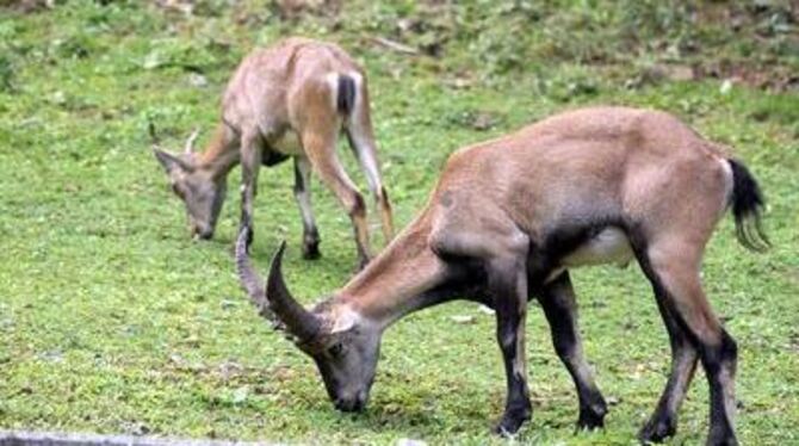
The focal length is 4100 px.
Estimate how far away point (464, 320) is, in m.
23.94
